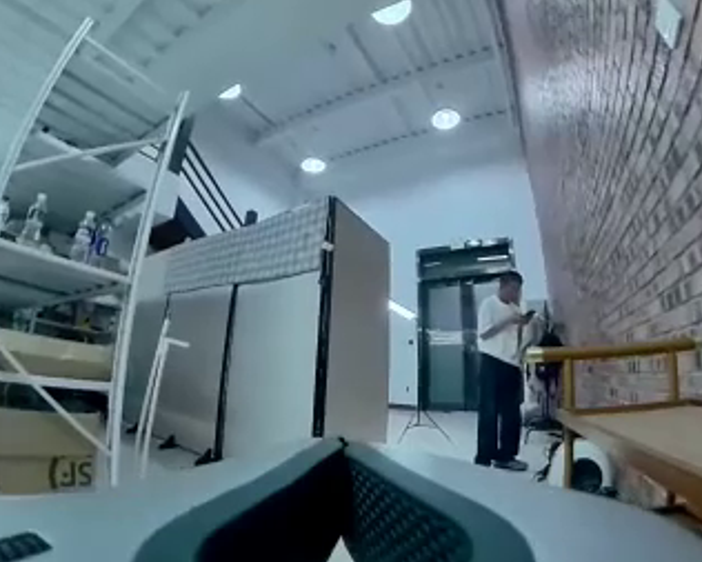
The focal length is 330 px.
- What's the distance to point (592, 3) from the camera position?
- Close to 78.8 centimeters.
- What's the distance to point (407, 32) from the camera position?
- Close to 459.5 centimeters.
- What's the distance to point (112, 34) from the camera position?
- Close to 163.3 centimeters.
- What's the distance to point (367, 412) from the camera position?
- Close to 217.5 centimeters.
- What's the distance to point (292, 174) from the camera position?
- Close to 795.0 centimeters.
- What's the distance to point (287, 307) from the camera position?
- Close to 206.3 centimeters.
